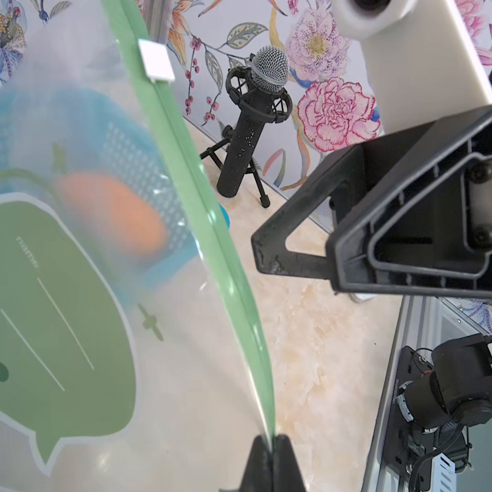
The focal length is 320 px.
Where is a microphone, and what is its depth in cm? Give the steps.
Location: (256, 91)
Edges: (230, 197), (266, 46)
Apparent span = √((266 - 230)² + (197 - 46)²) = 155 px
Physical span ≈ 22.5 cm
Distance from the camera = focal length × physical span / apparent span = 320 × 22.5 / 155 = 46.5 cm
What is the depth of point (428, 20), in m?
0.12
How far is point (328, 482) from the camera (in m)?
0.36
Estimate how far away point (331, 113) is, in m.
0.61
